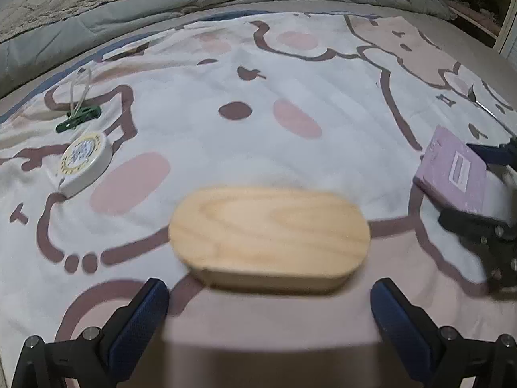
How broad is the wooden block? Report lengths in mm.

48 mm

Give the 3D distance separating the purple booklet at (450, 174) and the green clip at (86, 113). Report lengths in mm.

322 mm

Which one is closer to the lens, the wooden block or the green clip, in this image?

the wooden block

